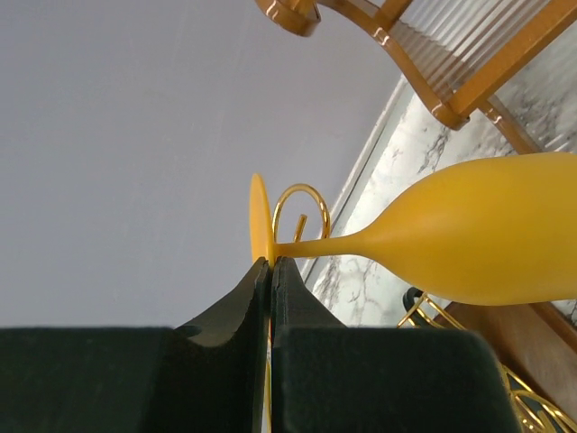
nearer the camera? the spot at pixel (262, 38) or the spot at pixel (544, 214)
Answer: spot at pixel (544, 214)
What's the depth to the spot at pixel (457, 318) in centimeters? Round it.
Answer: 40
Measure how far the spot at pixel (392, 243) and the spot at pixel (558, 278) are from each other. I need it in centimeters. Round it.
Answer: 7
Could you figure out which of the spot at pixel (515, 364) and the spot at pixel (523, 56) is farther away?
Answer: spot at pixel (515, 364)
How far away does the spot at pixel (392, 243) sit from the point where this was shot in centimeters? Round it.
Answer: 16
I want to know how far the spot at pixel (457, 318) is from the spot at pixel (515, 364). I need it in centimeters. Round it.
Answer: 7
